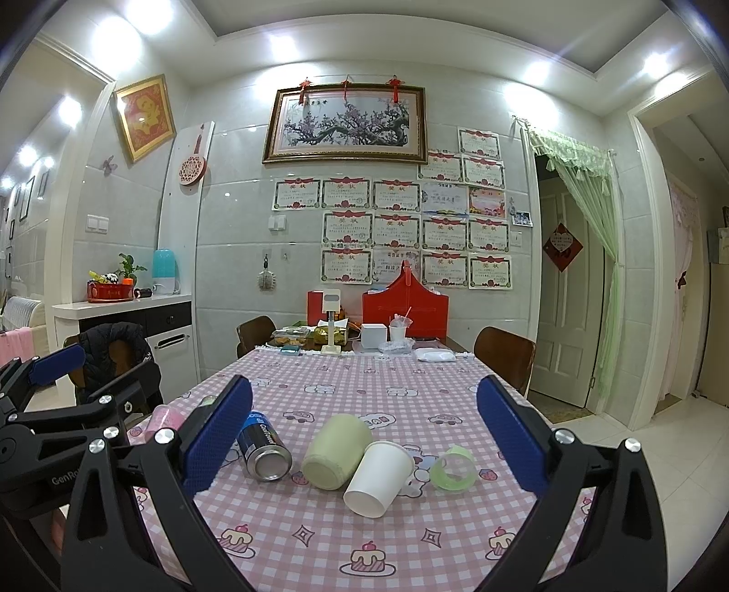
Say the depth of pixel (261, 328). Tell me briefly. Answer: Pixel (261, 328) is at a depth of 1.263 metres.
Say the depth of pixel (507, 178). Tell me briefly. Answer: Pixel (507, 178) is at a depth of 1.469 metres.
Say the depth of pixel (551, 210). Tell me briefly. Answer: Pixel (551, 210) is at a depth of 2.045 metres.
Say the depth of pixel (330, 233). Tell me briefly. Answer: Pixel (330, 233) is at a depth of 1.533 metres.
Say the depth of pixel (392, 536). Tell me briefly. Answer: Pixel (392, 536) is at a depth of 0.235 metres.
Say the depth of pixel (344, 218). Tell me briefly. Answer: Pixel (344, 218) is at a depth of 1.525 metres.
